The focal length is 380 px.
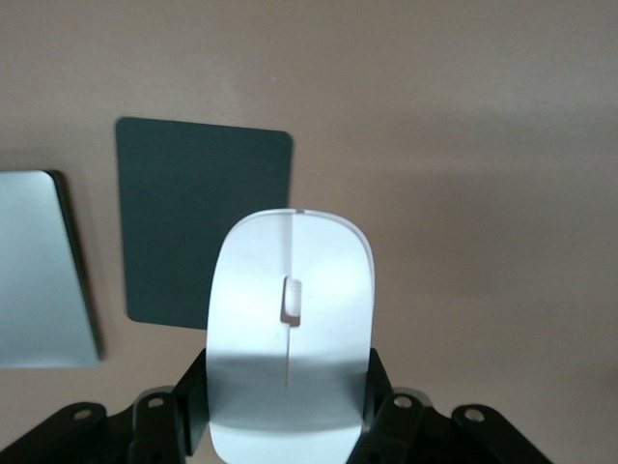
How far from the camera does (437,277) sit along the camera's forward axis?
1.197 feet

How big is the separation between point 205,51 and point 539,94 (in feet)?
0.934

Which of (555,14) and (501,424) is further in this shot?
(555,14)

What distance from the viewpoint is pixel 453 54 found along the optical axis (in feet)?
1.008

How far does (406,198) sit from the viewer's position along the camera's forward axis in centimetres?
34.4

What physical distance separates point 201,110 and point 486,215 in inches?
10.82

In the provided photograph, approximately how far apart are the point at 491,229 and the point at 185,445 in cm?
33.2

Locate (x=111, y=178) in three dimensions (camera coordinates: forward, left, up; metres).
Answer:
(0.352, 0.190, 0.055)

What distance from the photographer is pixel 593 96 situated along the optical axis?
1.021 feet

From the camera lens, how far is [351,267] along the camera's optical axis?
0.408 ft

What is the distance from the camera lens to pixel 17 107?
13.26 inches

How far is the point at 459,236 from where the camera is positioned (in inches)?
13.85

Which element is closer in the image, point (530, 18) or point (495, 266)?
point (530, 18)

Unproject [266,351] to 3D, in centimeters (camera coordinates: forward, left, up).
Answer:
(12.8, 1.6, -4.0)

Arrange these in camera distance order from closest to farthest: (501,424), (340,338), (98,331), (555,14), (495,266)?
(501,424) < (340,338) < (555,14) < (495,266) < (98,331)

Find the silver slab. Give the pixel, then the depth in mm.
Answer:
(39,271), 373 mm

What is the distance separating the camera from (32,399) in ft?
1.422

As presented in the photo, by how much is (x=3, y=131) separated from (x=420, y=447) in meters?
0.426
